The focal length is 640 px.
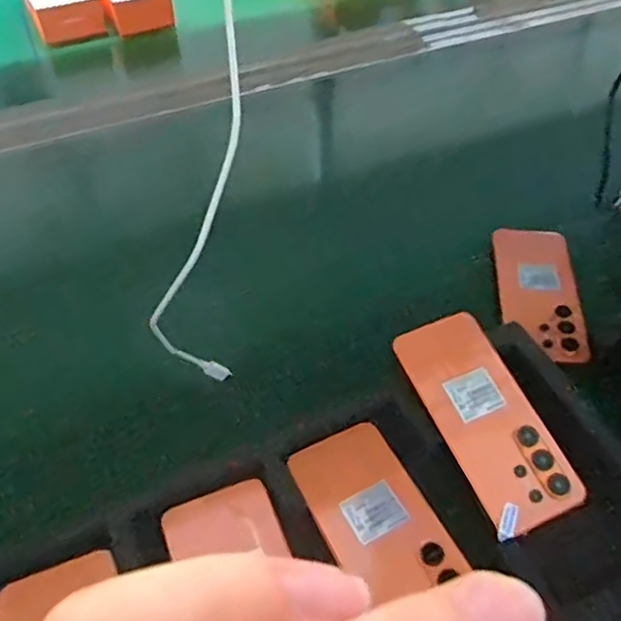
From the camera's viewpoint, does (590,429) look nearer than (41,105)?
Yes

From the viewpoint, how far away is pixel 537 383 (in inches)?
21.74

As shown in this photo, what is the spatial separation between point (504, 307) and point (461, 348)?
0.438ft

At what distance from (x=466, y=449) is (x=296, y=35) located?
1303 millimetres

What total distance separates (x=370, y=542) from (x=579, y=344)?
0.287 m

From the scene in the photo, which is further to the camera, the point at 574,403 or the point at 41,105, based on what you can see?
the point at 41,105

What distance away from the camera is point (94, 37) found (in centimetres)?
102.8

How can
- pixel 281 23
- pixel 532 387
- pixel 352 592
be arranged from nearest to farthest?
pixel 352 592
pixel 532 387
pixel 281 23

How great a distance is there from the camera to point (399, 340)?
0.519 metres

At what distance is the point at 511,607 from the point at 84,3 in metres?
1.120

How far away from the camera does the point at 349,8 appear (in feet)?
3.767

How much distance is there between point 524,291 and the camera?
0.632m

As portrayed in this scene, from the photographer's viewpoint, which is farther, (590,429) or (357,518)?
(590,429)

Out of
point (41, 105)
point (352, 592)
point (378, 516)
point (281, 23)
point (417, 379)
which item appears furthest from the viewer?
point (281, 23)

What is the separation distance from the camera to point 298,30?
1526 mm

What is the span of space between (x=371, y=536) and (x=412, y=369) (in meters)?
0.132

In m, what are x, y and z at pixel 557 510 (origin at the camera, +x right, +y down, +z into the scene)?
(0.174, 0.141, 0.455)

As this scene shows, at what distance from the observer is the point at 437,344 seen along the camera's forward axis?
0.520m

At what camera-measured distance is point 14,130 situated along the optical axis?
3.361ft

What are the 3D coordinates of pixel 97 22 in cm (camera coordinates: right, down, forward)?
(-33.6, -45.6, 101.9)

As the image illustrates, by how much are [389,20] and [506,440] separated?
0.886 meters

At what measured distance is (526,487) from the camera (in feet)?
1.528

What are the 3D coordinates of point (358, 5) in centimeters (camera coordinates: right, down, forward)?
(8.4, -53.7, 113.3)
